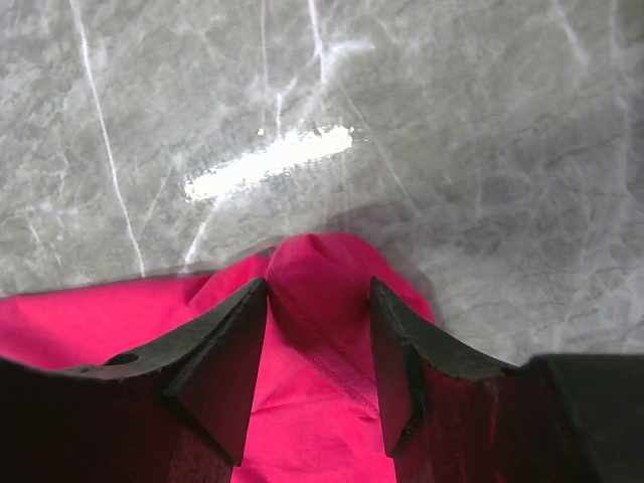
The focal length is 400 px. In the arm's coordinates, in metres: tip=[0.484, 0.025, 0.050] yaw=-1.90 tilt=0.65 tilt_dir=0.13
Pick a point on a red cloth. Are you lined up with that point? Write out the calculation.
Red cloth: pixel (314, 432)
Going straight down, the gripper lands at: (315, 288)
Offset right in the image ≈ -0.013 m
Offset up in the image ≈ -0.097 m
Image right, in the arm's axes = (cos(yaw), sin(yaw)) = (cos(-1.90), sin(-1.90)) = (-0.323, -0.946)
Image up, in the arm's axes = (-sin(yaw), cos(yaw)) = (0.946, -0.323)
Move = offset right × image right + offset up × image up = -0.013 × (-0.323, -0.946) + (-0.097) × (0.946, -0.323) = (-0.088, 0.044) m
Goal = tip + move = (0.484, 0.025) + (-0.088, 0.044) = (0.396, 0.069) m
Length of the move = √((-0.088)² + 0.044²) = 0.098 m
Lined up (within 0.02 m)? 0.098 ≥ 0.02, so no
